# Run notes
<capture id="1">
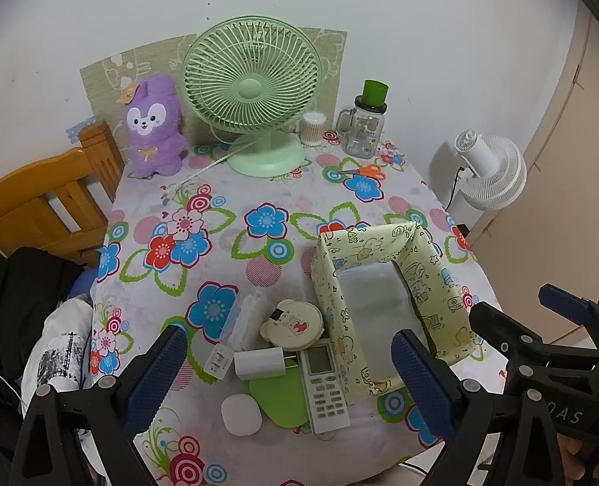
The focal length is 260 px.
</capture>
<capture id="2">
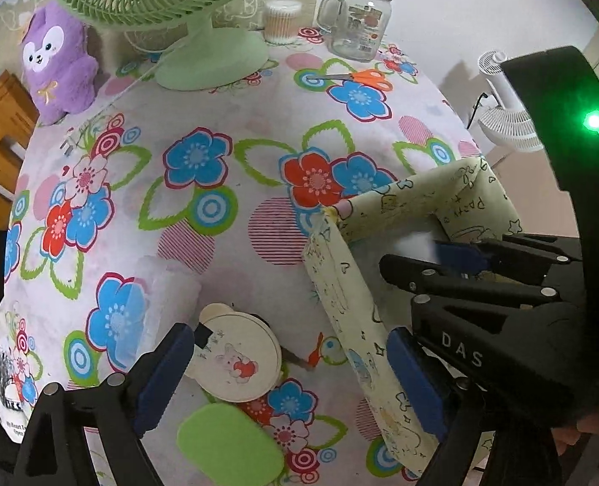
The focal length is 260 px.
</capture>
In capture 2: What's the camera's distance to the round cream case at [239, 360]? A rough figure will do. 18 centimetres
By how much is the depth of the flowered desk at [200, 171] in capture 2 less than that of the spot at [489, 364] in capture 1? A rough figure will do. 7 centimetres
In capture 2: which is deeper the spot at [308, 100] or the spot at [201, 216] The spot at [308, 100]
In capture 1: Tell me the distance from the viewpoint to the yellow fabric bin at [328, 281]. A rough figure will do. 29 centimetres
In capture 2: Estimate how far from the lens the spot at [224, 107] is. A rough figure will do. 27 centimetres
